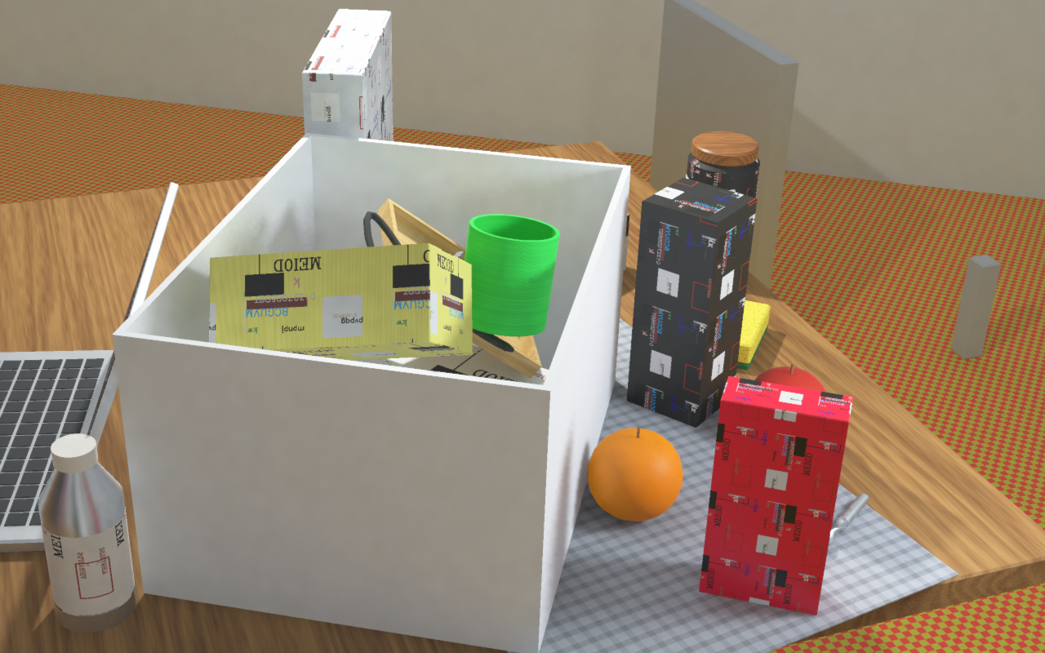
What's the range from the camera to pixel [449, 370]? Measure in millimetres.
1200mm from the camera.

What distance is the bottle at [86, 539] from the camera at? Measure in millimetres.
976mm or so.

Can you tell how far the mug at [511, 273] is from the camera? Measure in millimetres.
Looks like 1064mm.

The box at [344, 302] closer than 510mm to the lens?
No

